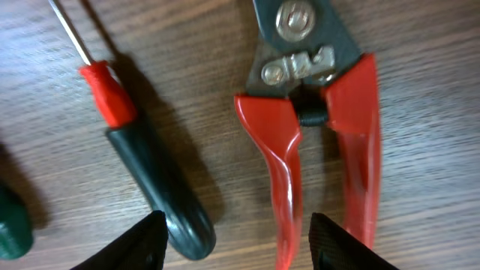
the red-and-black screwdriver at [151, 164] L/R of the gripper:
Left.
Up/down (gripper camera) from the tool axis to the red-and-black screwdriver:
Up.
the red-and-black screwdriver range from camera:
4 inches.
